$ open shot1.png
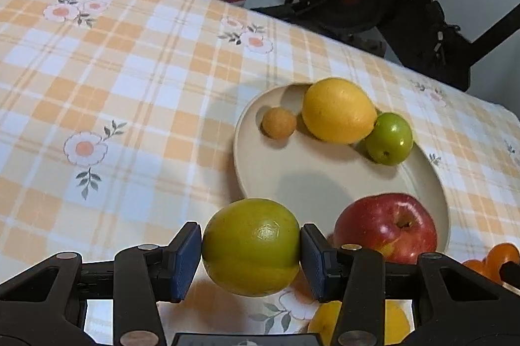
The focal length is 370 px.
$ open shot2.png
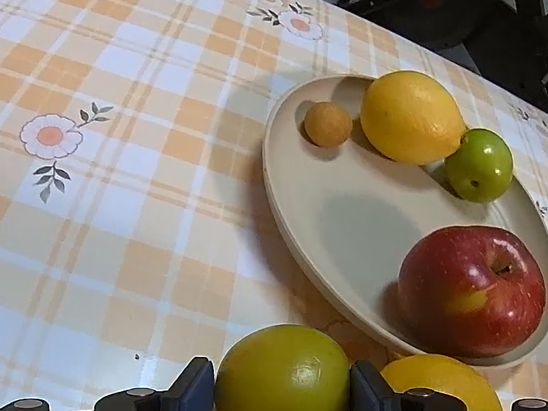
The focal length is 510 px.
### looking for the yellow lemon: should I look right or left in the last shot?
right

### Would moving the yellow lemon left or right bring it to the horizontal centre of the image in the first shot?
left

